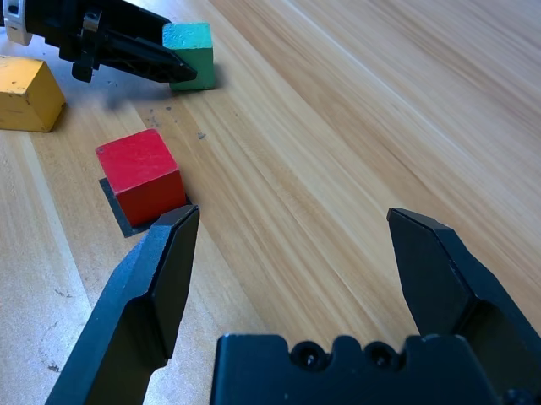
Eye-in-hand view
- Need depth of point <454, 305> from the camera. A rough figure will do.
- 8 centimeters from the camera.
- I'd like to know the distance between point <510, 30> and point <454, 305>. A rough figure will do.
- That's roughly 49 centimeters.
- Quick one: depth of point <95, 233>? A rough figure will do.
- I'd estimate 22 centimeters.
